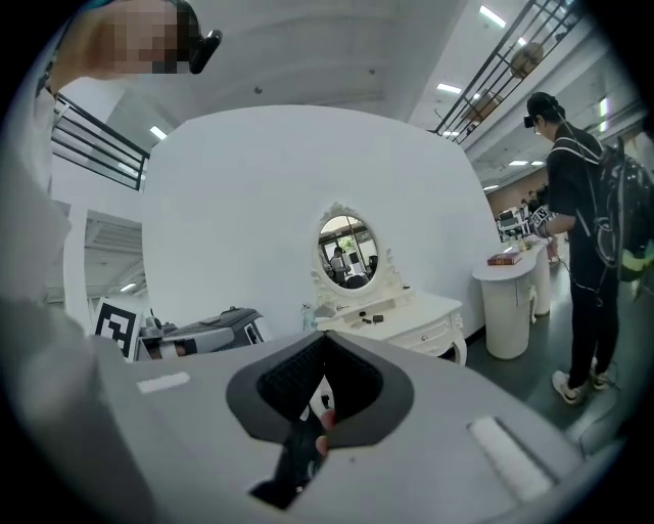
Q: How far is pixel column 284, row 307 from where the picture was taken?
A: 1131 millimetres
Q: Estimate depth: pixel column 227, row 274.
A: 1154 millimetres
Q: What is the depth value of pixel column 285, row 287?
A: 1139 millimetres
